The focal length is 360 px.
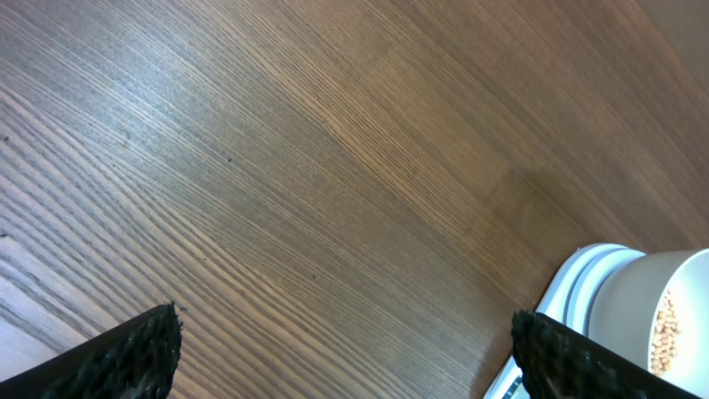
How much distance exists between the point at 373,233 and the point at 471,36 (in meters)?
0.21

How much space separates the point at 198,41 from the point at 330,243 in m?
0.18

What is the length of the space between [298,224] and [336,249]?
3.7 cm

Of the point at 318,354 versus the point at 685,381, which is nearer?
the point at 318,354

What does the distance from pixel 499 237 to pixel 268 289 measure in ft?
0.71

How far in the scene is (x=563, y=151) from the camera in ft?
1.23

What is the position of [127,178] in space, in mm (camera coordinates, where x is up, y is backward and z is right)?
(15, -246, -157)

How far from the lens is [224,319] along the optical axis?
26.1cm

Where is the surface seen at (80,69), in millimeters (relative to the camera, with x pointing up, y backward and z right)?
(90, -241, -187)

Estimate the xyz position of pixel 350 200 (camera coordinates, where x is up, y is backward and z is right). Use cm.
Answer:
(0.1, -29.6, -0.4)

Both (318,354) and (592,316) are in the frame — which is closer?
(318,354)

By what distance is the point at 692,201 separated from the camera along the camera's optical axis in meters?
0.44

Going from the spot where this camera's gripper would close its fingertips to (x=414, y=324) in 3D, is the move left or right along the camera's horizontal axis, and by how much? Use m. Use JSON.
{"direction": "right", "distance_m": 0.052}

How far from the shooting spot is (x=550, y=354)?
85 millimetres

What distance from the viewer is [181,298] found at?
253 mm

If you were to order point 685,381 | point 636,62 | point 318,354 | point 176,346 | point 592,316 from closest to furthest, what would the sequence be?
point 176,346 < point 318,354 < point 592,316 < point 685,381 < point 636,62

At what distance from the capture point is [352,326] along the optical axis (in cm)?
29.1

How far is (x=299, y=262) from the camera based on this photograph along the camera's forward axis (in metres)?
0.28

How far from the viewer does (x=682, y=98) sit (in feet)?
1.45

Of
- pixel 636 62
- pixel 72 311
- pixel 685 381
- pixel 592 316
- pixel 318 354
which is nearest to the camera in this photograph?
pixel 72 311

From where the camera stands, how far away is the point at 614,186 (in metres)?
0.39

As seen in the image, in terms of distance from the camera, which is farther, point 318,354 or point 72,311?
point 318,354

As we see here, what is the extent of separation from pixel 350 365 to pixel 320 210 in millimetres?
127

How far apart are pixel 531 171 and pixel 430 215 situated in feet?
0.41

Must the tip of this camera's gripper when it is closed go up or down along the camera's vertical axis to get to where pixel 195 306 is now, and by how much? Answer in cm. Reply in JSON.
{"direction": "down", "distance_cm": 4.1}

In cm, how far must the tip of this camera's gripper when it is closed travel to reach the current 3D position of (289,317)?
19.5

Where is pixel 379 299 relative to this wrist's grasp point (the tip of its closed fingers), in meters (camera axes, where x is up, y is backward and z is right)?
(-0.048, -0.204, 0.021)
